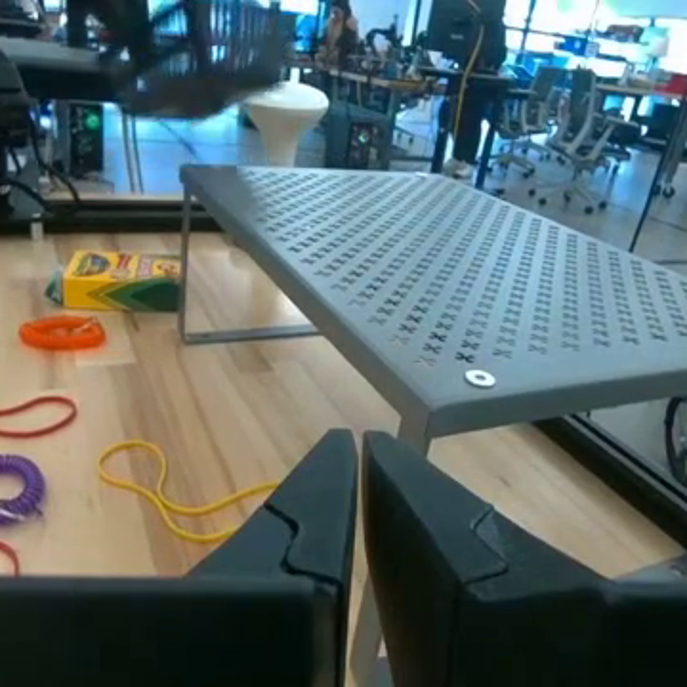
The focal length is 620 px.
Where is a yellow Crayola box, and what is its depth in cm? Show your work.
Pixel: (111, 279)
Endpoints: (61, 278), (178, 283)
Size in the image = sqrt((178 - 61)^2 + (283 - 278)^2) = 117 px
True size ≈ 9.4 cm
Distance from the camera = focal length * true size / size in the image = 620 * 9.4 / 117 = 49.8 cm
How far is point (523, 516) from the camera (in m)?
0.347
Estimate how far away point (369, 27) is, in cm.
395.4
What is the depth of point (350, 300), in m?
0.241
